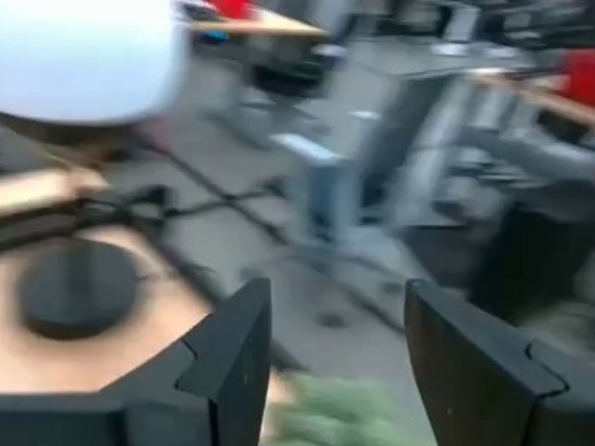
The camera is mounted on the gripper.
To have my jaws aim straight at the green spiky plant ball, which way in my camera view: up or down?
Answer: Down.
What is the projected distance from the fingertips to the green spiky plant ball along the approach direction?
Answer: 14.4 centimetres.
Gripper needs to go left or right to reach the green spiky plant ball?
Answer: Right.
